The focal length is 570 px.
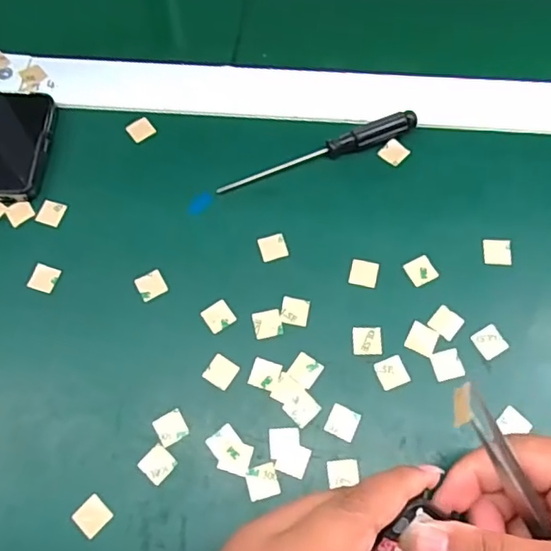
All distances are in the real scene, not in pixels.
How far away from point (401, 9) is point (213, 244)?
0.209 meters

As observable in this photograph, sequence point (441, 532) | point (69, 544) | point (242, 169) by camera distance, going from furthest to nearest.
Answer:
point (242, 169)
point (69, 544)
point (441, 532)

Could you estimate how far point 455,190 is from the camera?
352 mm

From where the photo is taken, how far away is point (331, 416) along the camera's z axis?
30.1 centimetres

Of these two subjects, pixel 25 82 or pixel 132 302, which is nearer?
pixel 132 302

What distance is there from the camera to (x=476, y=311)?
322 millimetres

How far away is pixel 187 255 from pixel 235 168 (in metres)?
0.065

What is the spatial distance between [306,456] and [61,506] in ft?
0.414

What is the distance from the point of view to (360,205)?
0.350m

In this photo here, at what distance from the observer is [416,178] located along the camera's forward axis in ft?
1.171

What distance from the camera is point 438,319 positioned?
32.0 cm

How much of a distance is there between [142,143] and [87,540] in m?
0.238

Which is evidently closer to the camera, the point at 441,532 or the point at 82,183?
the point at 441,532

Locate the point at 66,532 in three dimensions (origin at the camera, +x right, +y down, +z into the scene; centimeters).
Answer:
(-10.4, 12.8, 28.4)

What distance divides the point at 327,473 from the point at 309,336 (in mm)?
74

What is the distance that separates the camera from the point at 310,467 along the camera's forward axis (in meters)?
0.292

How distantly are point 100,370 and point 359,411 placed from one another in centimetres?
14.4

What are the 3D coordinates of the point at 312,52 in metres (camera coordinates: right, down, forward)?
(0.026, -0.155, 0.395)

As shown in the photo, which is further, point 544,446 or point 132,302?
point 132,302

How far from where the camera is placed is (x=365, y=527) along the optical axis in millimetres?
220

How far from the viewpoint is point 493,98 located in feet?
1.267

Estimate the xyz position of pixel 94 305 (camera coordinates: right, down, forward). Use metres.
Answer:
(-0.106, 0.018, 0.333)

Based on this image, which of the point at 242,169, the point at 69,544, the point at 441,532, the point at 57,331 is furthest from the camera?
the point at 242,169
